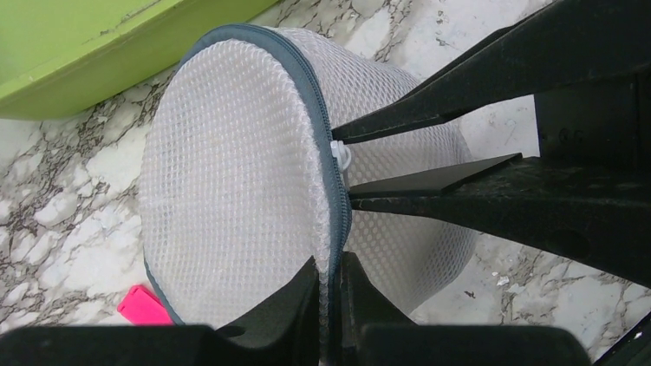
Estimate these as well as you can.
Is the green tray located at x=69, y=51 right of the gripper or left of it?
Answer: Left.
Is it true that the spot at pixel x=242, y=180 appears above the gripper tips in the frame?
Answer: Yes.
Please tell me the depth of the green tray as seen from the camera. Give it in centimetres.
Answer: 23.0cm.
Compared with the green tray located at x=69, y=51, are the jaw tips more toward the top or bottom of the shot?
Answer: Bottom.
